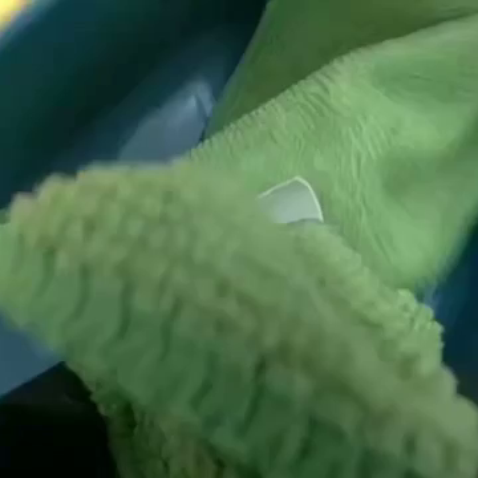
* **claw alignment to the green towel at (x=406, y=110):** Right: 3.7 centimetres, then up: 4.9 centimetres.
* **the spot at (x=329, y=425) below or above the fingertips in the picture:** Below.
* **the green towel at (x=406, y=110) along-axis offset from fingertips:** 0.9 centimetres.
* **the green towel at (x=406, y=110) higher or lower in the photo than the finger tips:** Higher.
